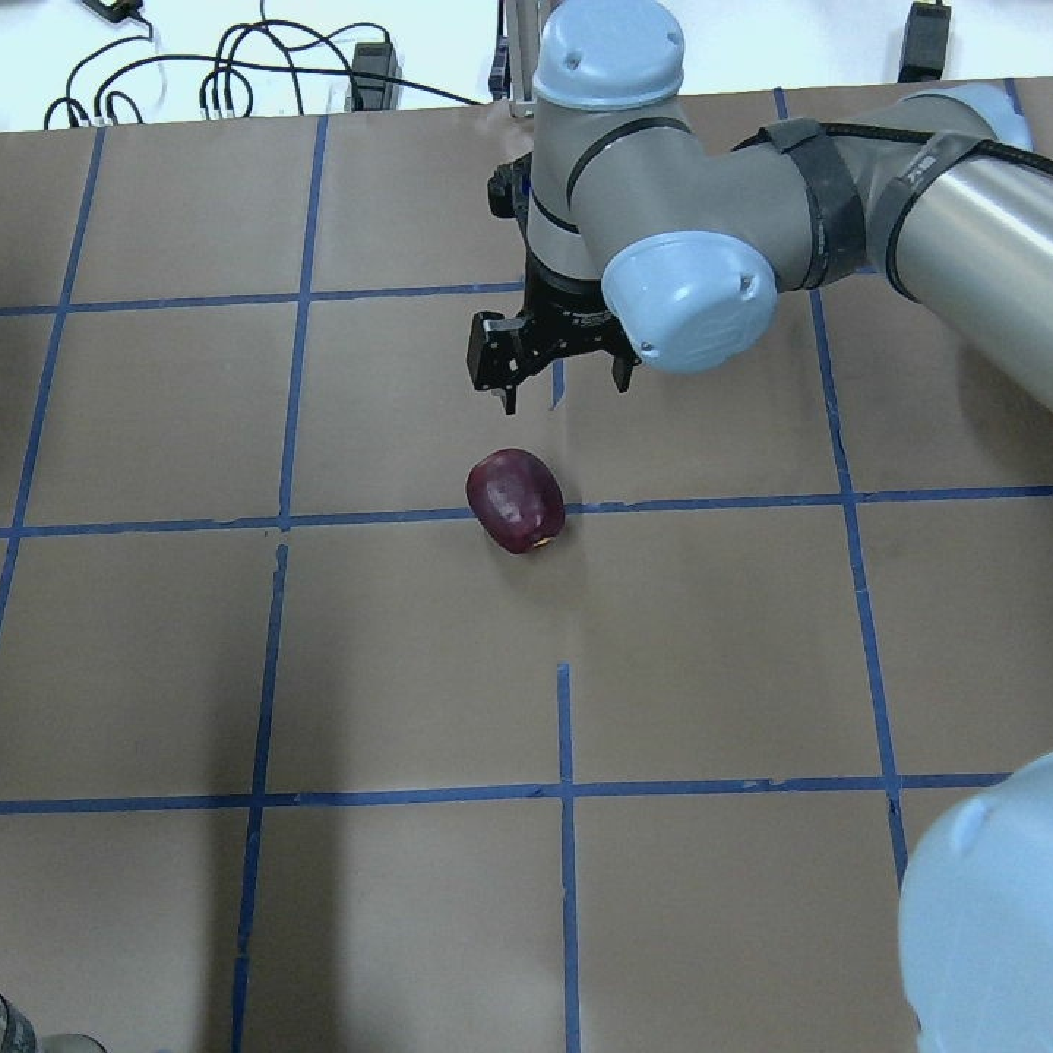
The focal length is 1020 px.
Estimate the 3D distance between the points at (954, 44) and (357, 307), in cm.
76.1
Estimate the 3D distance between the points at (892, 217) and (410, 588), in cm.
51.2
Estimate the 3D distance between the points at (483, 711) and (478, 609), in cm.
8.8
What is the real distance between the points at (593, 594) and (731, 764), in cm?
17.4
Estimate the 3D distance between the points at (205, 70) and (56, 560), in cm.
64.4
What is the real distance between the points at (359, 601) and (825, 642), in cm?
38.6
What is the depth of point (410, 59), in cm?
122.7
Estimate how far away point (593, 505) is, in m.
0.88
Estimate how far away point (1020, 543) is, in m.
0.85
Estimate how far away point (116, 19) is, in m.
1.29
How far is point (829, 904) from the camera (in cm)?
74.2
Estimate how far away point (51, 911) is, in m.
0.77
